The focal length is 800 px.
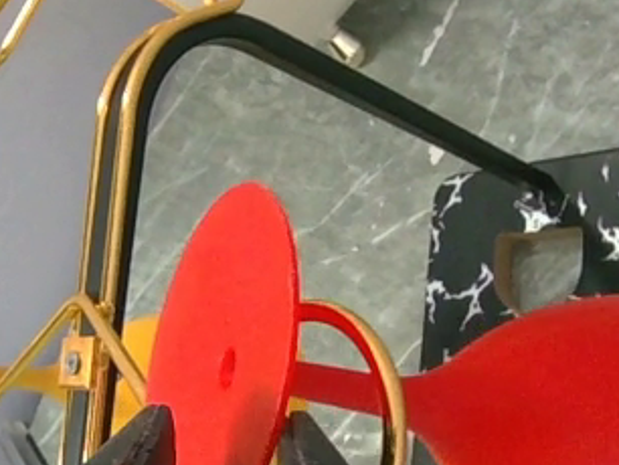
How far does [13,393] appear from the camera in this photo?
2.690ft

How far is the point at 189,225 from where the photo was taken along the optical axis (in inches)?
26.86

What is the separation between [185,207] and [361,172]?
197 millimetres

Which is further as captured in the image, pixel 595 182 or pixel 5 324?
pixel 5 324

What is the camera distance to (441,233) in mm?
475

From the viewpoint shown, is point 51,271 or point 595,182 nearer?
point 595,182

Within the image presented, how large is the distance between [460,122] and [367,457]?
0.22m

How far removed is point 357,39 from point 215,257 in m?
0.43

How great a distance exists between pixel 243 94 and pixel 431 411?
51.6 cm

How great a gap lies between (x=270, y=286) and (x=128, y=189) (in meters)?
0.10

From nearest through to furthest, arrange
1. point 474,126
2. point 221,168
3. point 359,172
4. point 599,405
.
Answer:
point 599,405 < point 474,126 < point 359,172 < point 221,168

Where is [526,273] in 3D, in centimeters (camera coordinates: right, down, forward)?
(11.7, 2.3, 43.9)

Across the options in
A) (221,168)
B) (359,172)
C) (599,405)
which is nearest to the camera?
(599,405)

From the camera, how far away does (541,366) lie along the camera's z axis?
192 millimetres

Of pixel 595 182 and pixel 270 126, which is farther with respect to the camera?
pixel 270 126

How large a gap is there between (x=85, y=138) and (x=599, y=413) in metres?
0.65

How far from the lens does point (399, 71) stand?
21.81 inches

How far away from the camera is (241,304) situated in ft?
0.53

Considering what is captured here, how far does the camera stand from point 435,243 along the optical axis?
18.73 inches

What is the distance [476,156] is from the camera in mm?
386

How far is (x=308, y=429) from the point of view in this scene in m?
0.13

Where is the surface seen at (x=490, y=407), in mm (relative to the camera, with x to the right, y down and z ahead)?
(43, 41, 187)

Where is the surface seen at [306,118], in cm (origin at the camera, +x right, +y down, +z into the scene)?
(-0.3, -8.4, 60.8)
